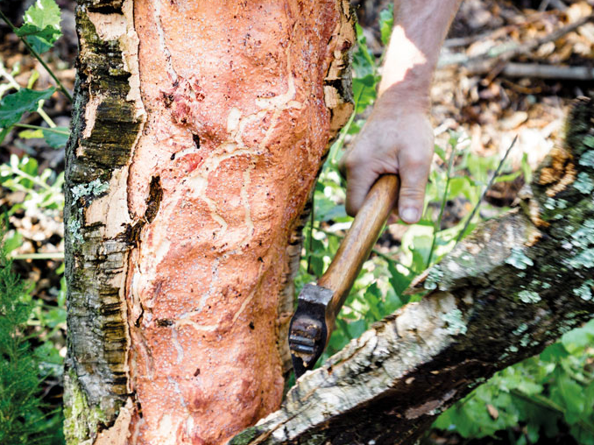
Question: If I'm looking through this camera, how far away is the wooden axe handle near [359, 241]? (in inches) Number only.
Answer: 25.7

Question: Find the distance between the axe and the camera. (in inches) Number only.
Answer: 25.0

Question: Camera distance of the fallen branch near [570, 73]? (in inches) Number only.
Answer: 55.9

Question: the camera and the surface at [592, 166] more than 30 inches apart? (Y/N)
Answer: N

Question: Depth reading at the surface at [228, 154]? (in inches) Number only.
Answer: 23.9

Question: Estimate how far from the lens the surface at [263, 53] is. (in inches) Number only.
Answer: 23.6

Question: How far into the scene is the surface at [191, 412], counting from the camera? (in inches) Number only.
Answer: 25.4

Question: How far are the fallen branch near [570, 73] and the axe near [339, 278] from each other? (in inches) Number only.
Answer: 39.1

